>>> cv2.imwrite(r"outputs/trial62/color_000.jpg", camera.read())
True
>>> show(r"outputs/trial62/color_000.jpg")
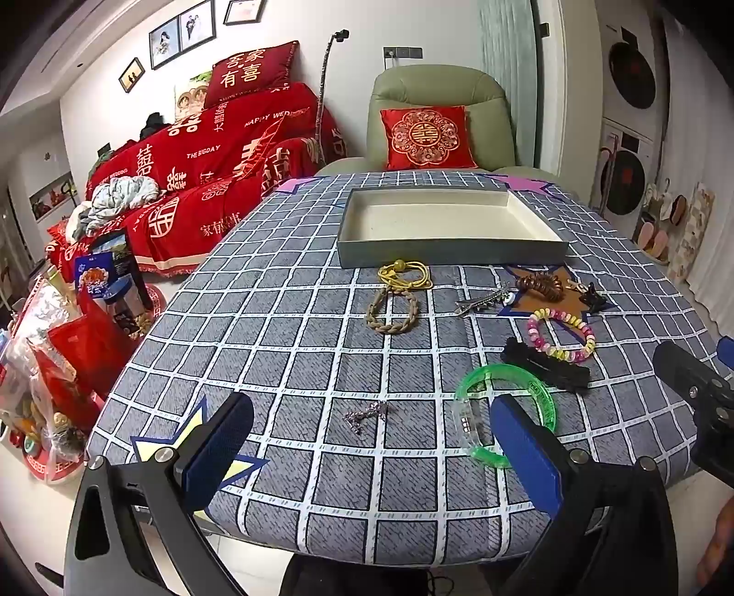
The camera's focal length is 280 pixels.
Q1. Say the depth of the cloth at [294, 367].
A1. About 8.8 inches.

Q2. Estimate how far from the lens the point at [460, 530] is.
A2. About 4.7 inches.

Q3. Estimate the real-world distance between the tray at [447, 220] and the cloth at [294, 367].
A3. About 12.6 inches.

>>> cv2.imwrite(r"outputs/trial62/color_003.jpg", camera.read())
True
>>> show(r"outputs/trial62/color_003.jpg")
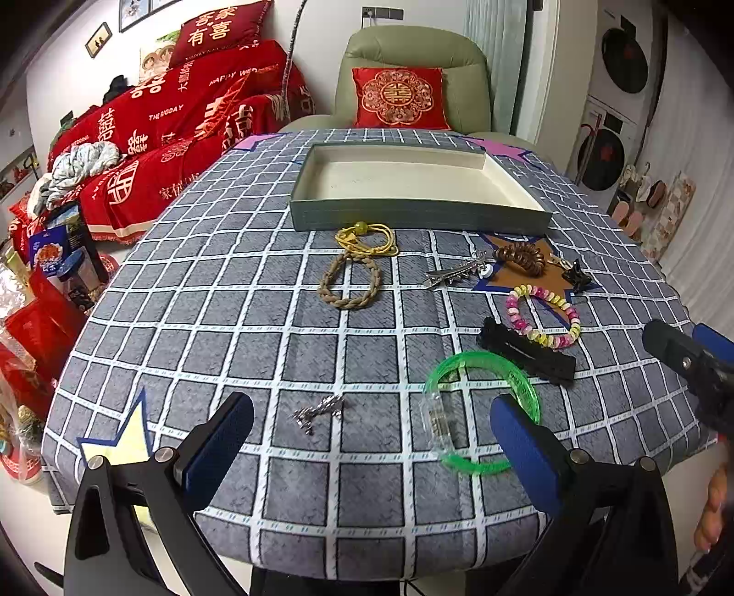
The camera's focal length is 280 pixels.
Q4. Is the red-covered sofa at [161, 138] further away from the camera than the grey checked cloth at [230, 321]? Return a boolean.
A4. True

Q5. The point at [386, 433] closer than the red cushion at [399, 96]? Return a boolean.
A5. True

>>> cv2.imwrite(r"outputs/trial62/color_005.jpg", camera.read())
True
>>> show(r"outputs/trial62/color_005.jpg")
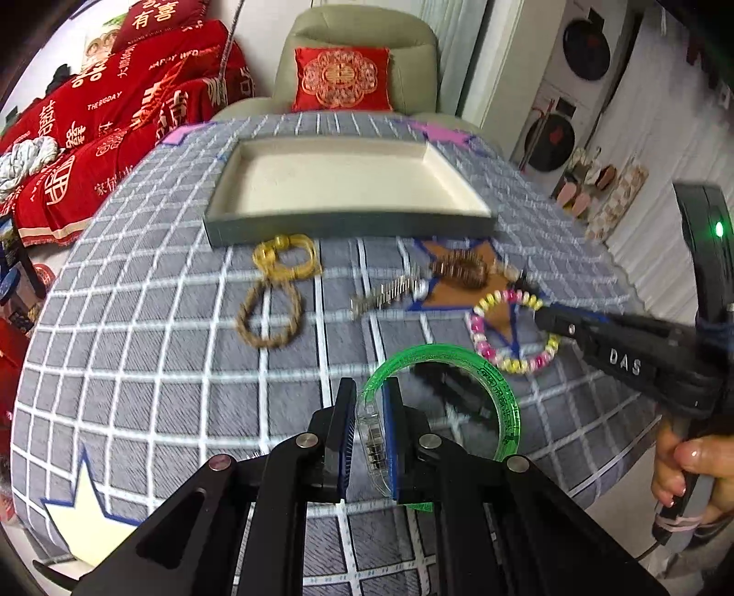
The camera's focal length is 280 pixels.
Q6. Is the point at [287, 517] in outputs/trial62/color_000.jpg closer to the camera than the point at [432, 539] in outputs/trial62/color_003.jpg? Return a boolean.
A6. False

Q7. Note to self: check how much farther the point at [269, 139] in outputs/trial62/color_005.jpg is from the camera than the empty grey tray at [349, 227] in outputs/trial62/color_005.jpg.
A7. About 3.2 inches.

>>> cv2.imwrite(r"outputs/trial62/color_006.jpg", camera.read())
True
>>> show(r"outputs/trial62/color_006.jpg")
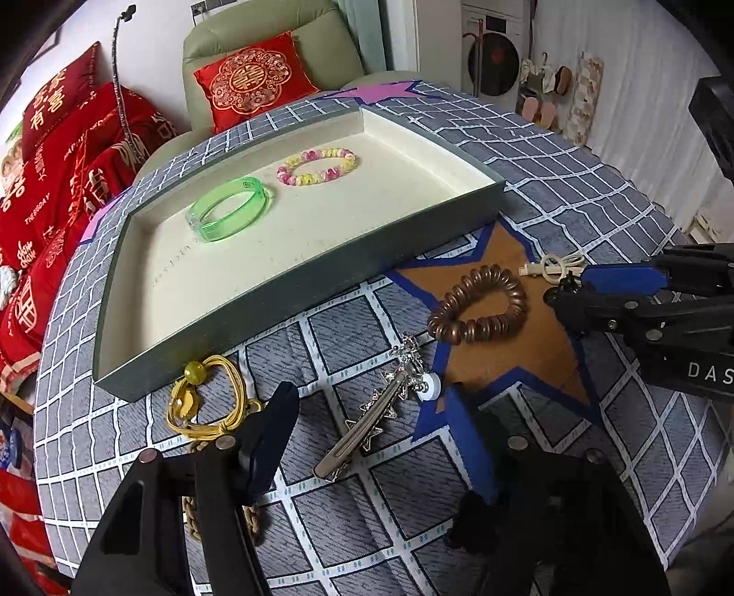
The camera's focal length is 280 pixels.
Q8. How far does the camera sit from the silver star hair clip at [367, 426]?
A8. About 4.6 inches.

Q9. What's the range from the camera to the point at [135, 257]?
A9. About 8.0 inches.

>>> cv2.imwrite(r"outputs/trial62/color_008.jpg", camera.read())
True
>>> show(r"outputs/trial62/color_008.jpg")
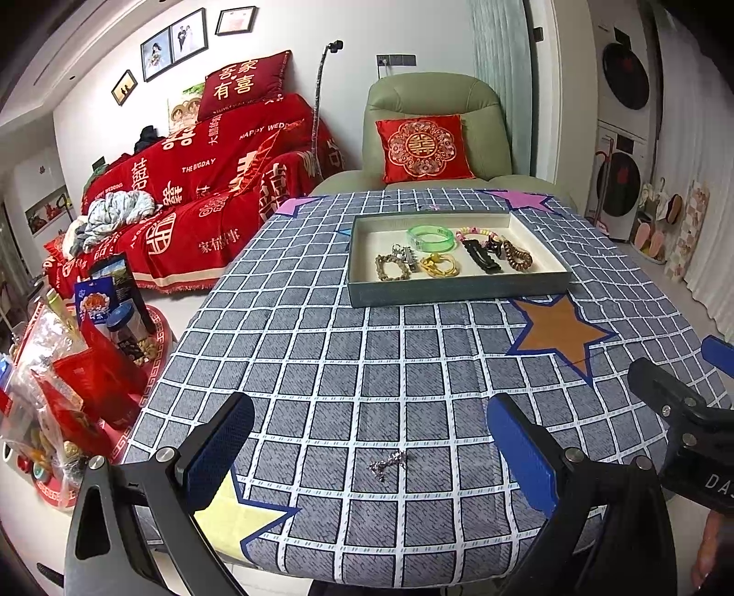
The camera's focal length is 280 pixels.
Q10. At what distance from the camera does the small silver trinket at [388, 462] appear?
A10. About 7.6 inches.

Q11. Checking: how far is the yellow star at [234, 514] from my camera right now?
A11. About 6.2 inches.

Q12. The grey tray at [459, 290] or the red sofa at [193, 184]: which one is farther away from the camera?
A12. The red sofa.

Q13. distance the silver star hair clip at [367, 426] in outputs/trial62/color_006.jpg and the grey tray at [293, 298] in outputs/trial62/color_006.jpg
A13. About 2.9 inches.

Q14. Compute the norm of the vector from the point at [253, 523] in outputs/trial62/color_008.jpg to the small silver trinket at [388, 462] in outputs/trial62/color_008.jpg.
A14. About 4.6 inches.

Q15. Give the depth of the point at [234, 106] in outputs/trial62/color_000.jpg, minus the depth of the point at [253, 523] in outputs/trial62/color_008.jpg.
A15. 45.7 inches.

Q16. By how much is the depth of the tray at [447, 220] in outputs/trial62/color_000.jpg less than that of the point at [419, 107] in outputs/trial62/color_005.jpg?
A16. 25.9 inches.

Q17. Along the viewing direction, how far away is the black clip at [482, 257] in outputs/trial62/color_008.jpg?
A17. About 15.1 inches.

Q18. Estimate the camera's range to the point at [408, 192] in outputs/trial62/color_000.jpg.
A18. About 18.1 inches.

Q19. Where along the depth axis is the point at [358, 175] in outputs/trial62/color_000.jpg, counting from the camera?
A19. About 26.5 inches.

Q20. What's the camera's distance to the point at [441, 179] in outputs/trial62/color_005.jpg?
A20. About 14.5 inches.

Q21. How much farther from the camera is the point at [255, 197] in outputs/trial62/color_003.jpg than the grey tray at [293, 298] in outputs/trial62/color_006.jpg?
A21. 7.2 inches.

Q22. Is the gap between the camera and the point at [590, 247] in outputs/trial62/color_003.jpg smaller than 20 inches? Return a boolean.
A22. True

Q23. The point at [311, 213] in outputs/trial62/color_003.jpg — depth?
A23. About 10.2 inches.

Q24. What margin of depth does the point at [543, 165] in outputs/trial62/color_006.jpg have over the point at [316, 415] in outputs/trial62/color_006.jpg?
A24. About 4.3 inches.

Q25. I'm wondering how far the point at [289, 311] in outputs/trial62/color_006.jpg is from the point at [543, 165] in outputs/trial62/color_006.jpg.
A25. About 11.5 inches.

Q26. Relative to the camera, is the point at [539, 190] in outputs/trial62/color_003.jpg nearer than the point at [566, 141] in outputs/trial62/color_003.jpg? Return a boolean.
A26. True

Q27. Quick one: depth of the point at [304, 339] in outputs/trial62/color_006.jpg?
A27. About 5.8 inches.

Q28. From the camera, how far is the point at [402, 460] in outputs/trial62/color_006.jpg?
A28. About 4.4 inches.

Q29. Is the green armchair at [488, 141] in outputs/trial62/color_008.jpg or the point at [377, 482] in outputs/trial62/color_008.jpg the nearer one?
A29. The point at [377, 482] in outputs/trial62/color_008.jpg.

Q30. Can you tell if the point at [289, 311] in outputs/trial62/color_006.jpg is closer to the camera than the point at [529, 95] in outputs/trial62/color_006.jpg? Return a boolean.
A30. True

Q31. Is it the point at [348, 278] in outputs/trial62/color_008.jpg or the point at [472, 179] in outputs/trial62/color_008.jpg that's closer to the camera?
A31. The point at [348, 278] in outputs/trial62/color_008.jpg.

